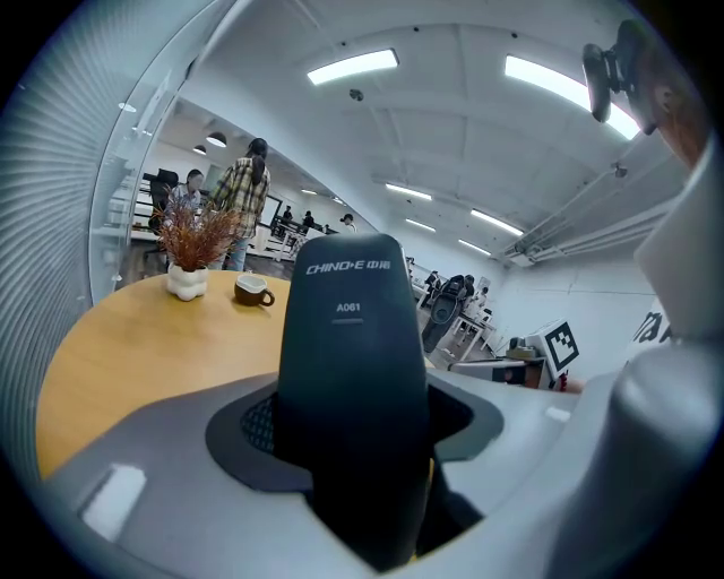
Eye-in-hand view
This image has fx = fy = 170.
Input: What distance is the black plastic telephone handset seen at x=350, y=372 from the camera at?
Options: 46 cm | 25 cm | 13 cm | 7 cm
Output: 7 cm
Input: Distance from camera: which is greater, the point at x=480, y=275 or the point at x=438, y=351?
Options: the point at x=480, y=275 | the point at x=438, y=351
Output: the point at x=480, y=275
Input: How far off is the point at x=423, y=144 from the black plastic telephone handset seen at x=350, y=372?
Options: 111 cm | 220 cm | 436 cm
Output: 436 cm
Input: checking depth order, the point at x=376, y=292 or the point at x=477, y=271 nearer the camera?
Options: the point at x=477, y=271 | the point at x=376, y=292
Output: the point at x=376, y=292
Input: Looking at this photo, is the point at x=416, y=253 farther from the camera than the point at x=213, y=346?
Options: No | Yes
Output: Yes
Input: What depth would a depth sensor at the camera report for the point at x=423, y=144?
Options: 584 cm | 286 cm | 140 cm
Output: 286 cm
Input: how far is the point at x=416, y=253 from the point at x=480, y=275 in real life
Options: 244 cm | 348 cm
Output: 244 cm
